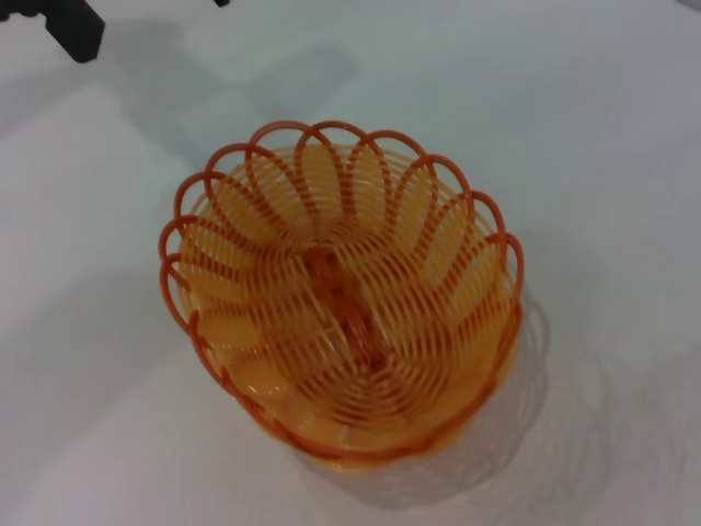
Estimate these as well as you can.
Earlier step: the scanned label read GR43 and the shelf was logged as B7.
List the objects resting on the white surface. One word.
Basket
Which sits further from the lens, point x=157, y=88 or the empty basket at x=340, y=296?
Point x=157, y=88.
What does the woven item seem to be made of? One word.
Plastic
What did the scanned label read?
It read GR43
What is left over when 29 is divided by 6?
Dividing 29 by 6 leaves a remainder of 5.
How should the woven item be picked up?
Grip its rim gently
